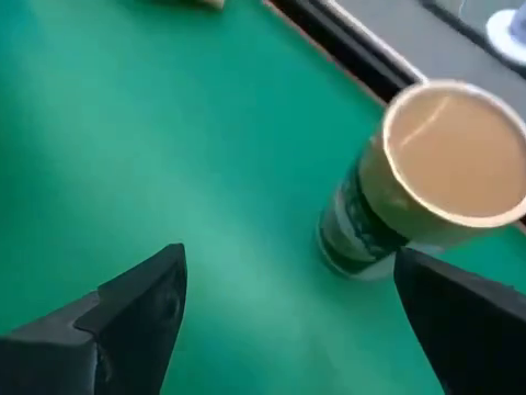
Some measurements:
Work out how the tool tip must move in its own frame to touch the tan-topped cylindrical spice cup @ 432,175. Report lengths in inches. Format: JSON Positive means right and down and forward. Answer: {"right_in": 2.1, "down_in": -0.7, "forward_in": 1.2}
